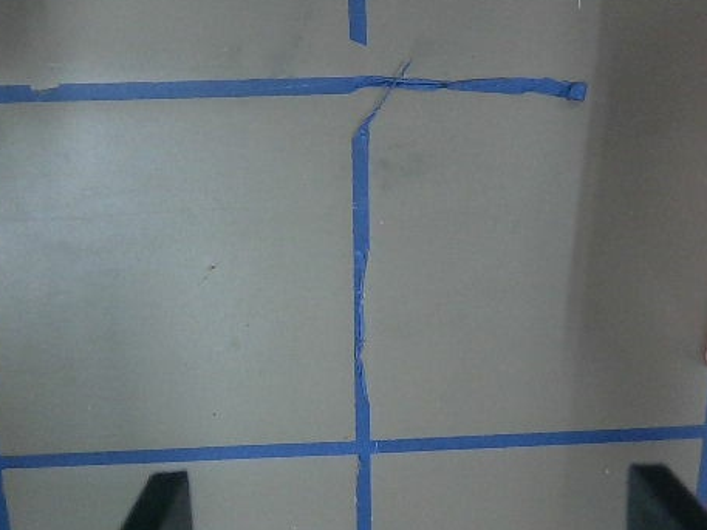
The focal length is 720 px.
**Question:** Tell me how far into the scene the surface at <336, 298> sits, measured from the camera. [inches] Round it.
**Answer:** Approximately 18 in.

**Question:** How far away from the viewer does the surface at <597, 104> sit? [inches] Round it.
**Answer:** It's about 17 in away.

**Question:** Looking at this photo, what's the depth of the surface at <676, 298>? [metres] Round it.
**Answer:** Its depth is about 0.47 m.

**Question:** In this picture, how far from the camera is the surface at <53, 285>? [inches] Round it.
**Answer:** Around 17 in.

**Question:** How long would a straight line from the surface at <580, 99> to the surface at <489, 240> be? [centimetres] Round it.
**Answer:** About 10 cm apart.

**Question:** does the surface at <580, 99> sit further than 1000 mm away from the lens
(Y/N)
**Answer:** N

